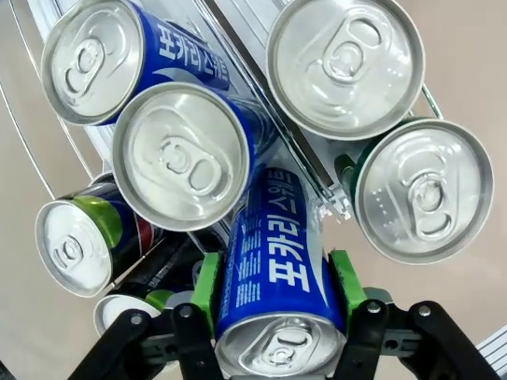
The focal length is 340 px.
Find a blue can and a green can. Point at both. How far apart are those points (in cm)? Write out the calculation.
Blue can: at (280, 321), depth ≈ 9.9 cm
Green can: at (417, 186), depth ≈ 10.6 cm
Offset in the image plane ≈ 6.3 cm
Depth offset = 10.6 − 9.9 = 0.7 cm
Distance = √(offset in the image plane² + depth offset²) = √(6.3² + 0.7²) = 6.3 cm
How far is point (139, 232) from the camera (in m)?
0.166
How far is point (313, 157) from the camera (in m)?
0.245
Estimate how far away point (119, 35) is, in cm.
10.9
